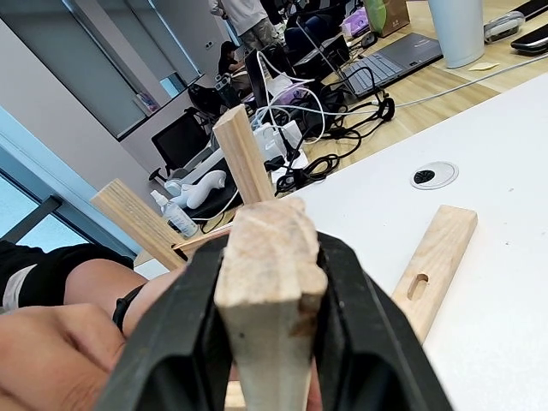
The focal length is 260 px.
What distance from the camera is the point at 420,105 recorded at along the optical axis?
1.719 feet

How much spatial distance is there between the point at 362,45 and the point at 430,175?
3.257 ft

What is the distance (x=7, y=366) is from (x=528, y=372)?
0.960 ft

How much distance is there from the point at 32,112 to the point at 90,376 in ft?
6.070

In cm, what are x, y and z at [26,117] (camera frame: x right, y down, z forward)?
(-126.4, -52.8, 131.3)

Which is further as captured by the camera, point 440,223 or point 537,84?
point 537,84

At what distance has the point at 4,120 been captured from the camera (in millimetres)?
1261

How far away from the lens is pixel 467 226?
0.261m

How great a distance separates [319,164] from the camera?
0.552 meters

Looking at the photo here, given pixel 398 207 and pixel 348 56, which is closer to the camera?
pixel 398 207

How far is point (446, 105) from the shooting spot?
1.565ft

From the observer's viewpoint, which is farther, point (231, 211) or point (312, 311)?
point (231, 211)

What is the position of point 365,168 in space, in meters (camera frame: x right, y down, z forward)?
(0.161, -0.093, 0.458)

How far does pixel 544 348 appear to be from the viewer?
0.183 m

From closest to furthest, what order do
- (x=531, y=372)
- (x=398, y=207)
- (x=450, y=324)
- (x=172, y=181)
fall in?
(x=531, y=372) → (x=450, y=324) → (x=398, y=207) → (x=172, y=181)

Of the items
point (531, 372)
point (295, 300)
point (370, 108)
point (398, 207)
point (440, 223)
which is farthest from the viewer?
point (370, 108)

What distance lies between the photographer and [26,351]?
0.094 metres

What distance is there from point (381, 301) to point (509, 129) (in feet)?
1.410

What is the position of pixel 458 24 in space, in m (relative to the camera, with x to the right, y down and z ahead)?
(0.360, -0.383, 0.502)

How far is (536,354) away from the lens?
7.20 inches

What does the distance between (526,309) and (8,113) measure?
191.7cm

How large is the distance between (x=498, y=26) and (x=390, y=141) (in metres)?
0.353

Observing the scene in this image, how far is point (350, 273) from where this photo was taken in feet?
0.218
